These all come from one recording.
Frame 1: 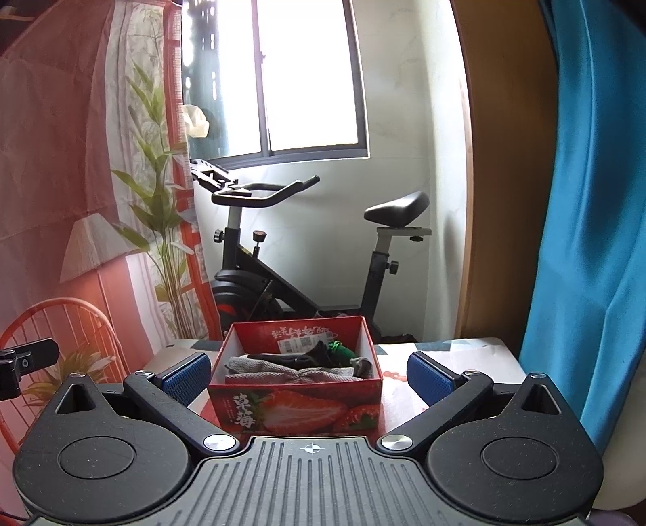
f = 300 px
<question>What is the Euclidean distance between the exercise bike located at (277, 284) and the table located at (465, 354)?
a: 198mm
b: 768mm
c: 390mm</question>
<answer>b: 768mm</answer>
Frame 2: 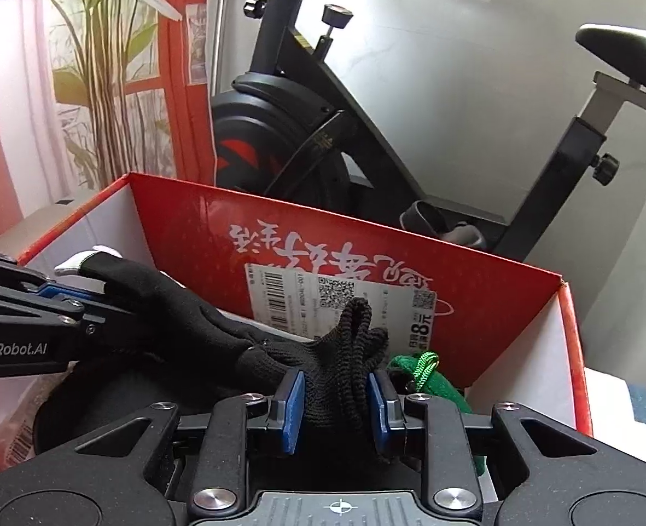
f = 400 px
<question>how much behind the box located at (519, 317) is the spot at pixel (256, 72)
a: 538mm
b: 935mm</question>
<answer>a: 538mm</answer>
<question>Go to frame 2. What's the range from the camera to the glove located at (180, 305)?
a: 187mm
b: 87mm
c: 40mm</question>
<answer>a: 187mm</answer>
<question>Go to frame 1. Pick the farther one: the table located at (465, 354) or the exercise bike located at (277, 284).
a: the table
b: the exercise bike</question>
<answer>b: the exercise bike</answer>
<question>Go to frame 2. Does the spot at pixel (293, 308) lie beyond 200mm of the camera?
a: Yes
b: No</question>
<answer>a: Yes</answer>
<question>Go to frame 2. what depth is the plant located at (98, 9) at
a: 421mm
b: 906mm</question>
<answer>a: 421mm</answer>
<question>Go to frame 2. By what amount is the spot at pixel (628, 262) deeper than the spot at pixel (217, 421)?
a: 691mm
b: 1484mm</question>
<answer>a: 691mm</answer>
